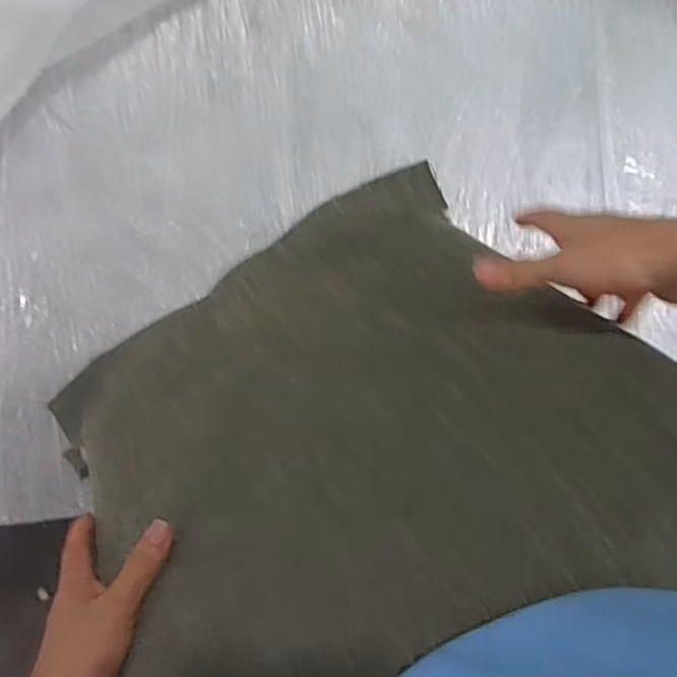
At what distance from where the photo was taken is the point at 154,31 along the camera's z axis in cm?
60.9

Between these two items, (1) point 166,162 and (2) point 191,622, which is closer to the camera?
(2) point 191,622

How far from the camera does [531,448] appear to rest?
1.331 feet

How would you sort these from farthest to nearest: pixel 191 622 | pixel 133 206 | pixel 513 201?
pixel 513 201 → pixel 133 206 → pixel 191 622

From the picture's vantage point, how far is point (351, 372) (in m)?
0.52

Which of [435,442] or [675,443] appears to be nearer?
[675,443]

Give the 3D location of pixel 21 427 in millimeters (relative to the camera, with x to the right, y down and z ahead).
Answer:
(-326, 90, 632)

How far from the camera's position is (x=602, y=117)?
2.244ft

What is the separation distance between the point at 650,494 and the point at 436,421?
0.14 m

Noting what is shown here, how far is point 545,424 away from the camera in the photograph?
0.41 meters

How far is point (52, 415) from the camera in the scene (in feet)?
2.08

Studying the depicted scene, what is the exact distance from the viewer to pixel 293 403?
51.4 centimetres

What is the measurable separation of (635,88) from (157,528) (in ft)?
2.18

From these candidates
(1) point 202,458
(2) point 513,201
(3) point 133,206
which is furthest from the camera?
(2) point 513,201

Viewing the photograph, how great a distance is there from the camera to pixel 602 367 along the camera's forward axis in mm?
426

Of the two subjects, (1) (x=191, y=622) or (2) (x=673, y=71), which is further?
(2) (x=673, y=71)

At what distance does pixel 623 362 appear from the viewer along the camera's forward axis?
1.391 ft

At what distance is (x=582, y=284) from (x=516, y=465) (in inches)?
4.94

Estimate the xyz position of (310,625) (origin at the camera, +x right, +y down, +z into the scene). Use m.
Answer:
(-0.017, 0.171, 0.376)

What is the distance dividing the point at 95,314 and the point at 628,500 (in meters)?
0.51

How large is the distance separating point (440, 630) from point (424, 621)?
0.033 feet

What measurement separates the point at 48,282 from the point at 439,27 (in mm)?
487

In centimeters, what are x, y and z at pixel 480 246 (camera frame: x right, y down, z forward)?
(13.5, -8.9, 59.1)
